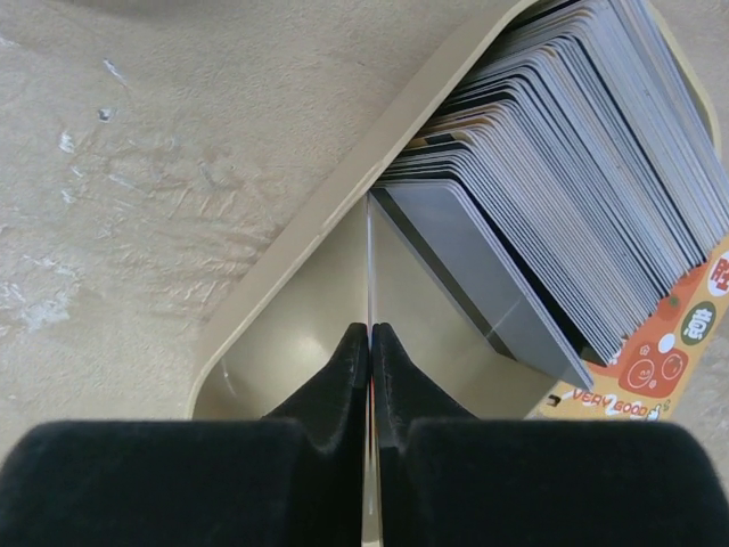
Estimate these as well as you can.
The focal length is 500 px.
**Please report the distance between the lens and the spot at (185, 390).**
7.1 inches

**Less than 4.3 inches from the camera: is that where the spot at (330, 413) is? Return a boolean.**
true

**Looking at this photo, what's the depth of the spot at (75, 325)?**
6.4 inches

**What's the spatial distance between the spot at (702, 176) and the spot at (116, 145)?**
6.7 inches

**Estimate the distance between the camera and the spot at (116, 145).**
5.9 inches

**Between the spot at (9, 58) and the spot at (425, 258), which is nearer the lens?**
the spot at (9, 58)

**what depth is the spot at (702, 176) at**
5.4 inches

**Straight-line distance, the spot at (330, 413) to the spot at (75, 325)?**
4.8 inches

